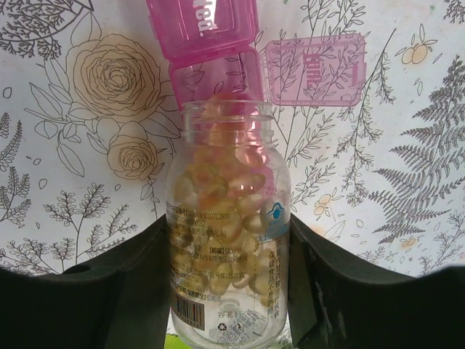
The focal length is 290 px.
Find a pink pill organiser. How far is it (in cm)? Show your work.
Position in the image: (205, 36)
Edges: (163, 54), (364, 54)
Apparent size = 364 - 163 = 201 px
Actual size ≈ 7.5 cm
Depth = focal length × actual size / apparent size = 290 × 7.5 / 201 = 10.8 cm
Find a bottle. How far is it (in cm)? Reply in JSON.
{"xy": [228, 179], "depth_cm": 9.7}
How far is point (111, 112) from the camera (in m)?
0.137
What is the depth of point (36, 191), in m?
0.150
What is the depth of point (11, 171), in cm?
14.1
